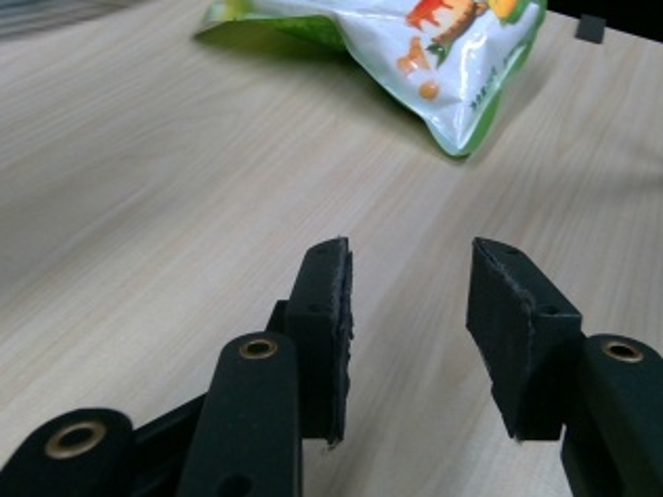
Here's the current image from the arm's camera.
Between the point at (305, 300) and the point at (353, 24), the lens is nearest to the point at (305, 300).
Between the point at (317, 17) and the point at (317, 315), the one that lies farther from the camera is the point at (317, 17).
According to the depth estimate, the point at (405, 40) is 9.4 inches from the camera.
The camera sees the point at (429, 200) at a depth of 8.5 inches.
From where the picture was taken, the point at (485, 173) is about 9.1 inches away.
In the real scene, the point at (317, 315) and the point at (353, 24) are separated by 8.5 inches, point to point.
